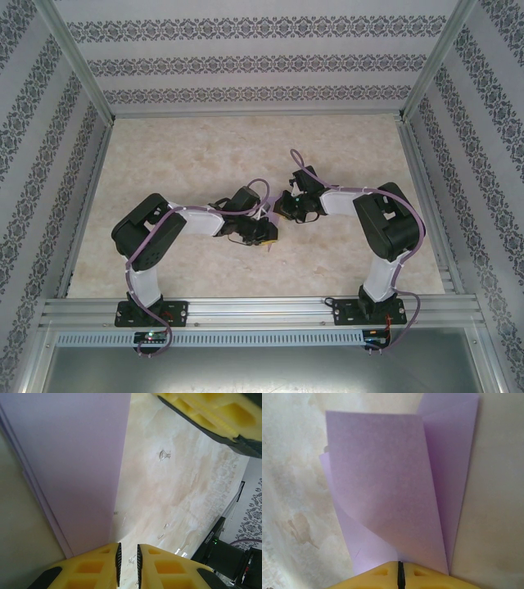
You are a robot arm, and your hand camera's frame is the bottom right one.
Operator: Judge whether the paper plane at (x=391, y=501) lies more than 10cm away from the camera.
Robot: no
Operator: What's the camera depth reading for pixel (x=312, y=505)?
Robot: approximately 13.7cm
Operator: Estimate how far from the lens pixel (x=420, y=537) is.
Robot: approximately 7.8cm
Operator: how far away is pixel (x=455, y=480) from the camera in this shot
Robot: approximately 6.3cm
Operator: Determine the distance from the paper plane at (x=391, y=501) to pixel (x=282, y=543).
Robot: approximately 17.5cm
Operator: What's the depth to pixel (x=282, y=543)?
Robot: approximately 20.8cm
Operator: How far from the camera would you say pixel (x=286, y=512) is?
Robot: approximately 17.3cm
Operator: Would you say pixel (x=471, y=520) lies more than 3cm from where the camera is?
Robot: yes
